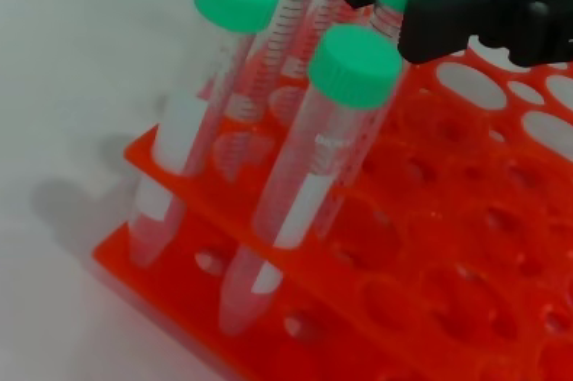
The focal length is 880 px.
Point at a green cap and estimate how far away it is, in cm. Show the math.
Location: (357, 65)
Endpoints: (316, 48), (394, 85)
Apparent size = √((394 - 316)² + (85 - 48)²) = 86 px
Real size ≈ 2.0 cm
Depth = focal length × real size / apparent size = 880 × 2.0 / 86 = 20.5 cm
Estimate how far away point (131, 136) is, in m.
0.331
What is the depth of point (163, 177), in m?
0.245
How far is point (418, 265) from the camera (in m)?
0.258
